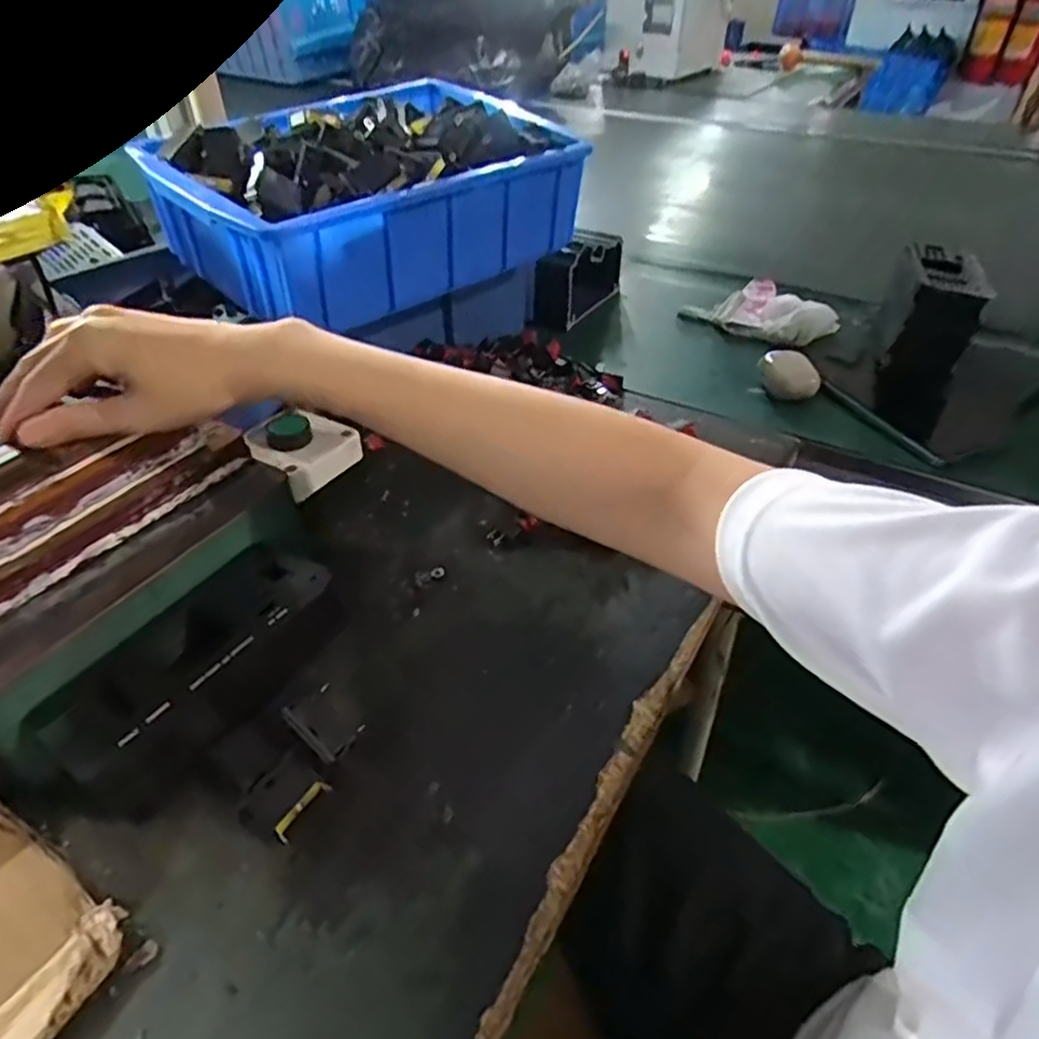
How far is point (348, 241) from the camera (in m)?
0.49
